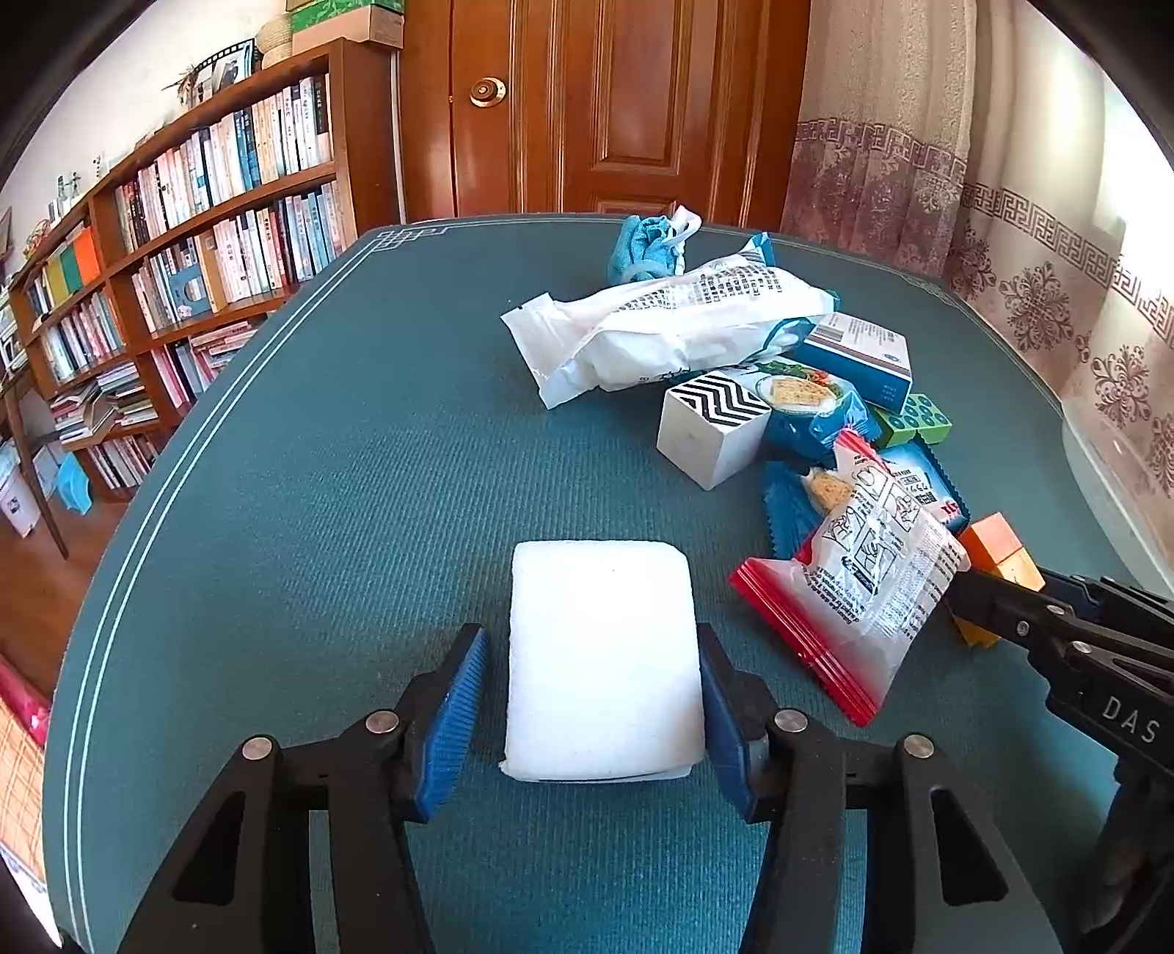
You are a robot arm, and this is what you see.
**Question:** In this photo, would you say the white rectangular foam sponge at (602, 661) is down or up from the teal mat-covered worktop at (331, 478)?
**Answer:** down

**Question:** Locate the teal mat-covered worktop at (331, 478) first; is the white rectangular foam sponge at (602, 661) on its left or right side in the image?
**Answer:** right

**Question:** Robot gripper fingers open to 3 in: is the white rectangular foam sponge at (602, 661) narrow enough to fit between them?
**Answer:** yep

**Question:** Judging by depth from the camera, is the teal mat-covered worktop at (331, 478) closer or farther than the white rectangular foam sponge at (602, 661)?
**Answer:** farther

